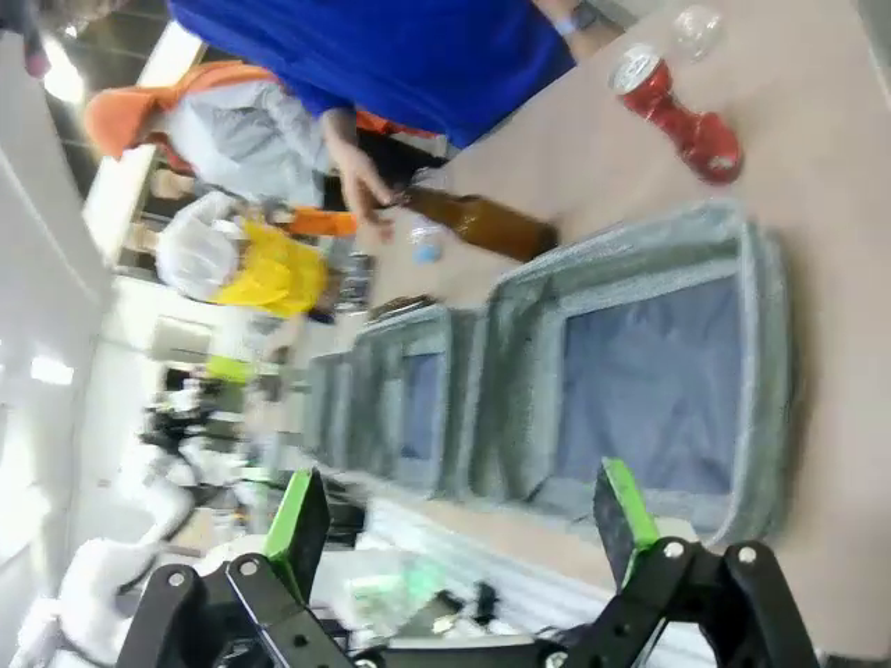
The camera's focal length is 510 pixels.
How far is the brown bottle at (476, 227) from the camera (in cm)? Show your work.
Physical size: about 5.0 cm
Opposite edges: (470, 244), (489, 200)
Apparent size = sqrt((489 - 470)^2 + (244 - 200)^2) = 48 px
Distance from the camera = focal length * physical size / apparent size = 510 * 5.0 / 48 = 53.1 cm
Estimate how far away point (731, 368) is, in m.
0.33
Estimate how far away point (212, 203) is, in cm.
254.1
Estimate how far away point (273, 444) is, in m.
2.38
